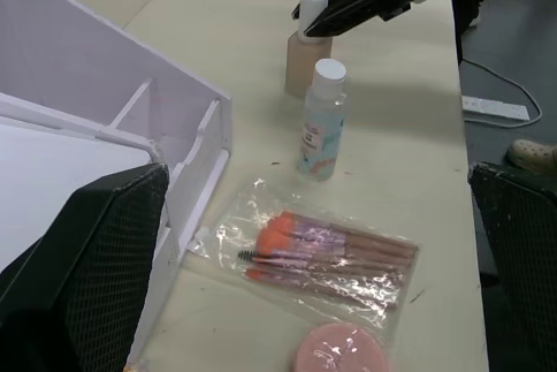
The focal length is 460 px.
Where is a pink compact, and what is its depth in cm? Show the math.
Pixel: (341, 365)
Endpoints: (294, 366), (387, 366)
Apparent size = 387 - 294 = 93 px
Actual size ≈ 5.3 cm
Distance = focal length × actual size / apparent size = 460 × 5.3 / 93 = 26.2 cm
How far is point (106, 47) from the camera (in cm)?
32.9
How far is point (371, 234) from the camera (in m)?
0.329
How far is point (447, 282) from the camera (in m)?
0.300
